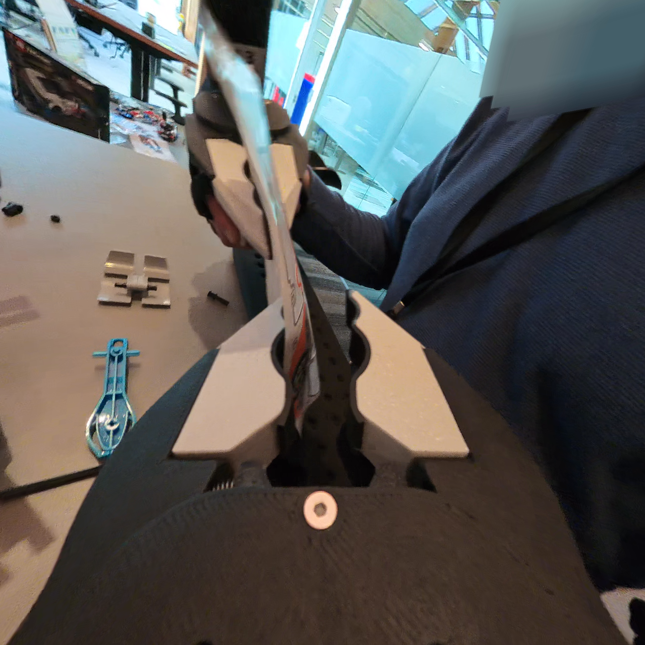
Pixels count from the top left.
Distance of the surface at (358, 550) from the lens, in centimeters?
~4.4 centimetres
If I drew a straight line from the surface at (408, 24) to the surface at (191, 384), how long would it be, in centimeters?
~433.8 centimetres
Identify the one closer to the camera: the surface at (334, 616) or the surface at (408, 24).
the surface at (334, 616)
Please tell me whether the surface at (7, 638) or the surface at (191, 384) is farther from the camera.
the surface at (7, 638)
Which is farther from the spot the photo was taken from, the surface at (134, 430) or the surface at (457, 191)?
the surface at (457, 191)
Kindly provide the distance between the surface at (334, 616) and the surface at (358, 550). (Unit: centimeters)
~0.9 centimetres
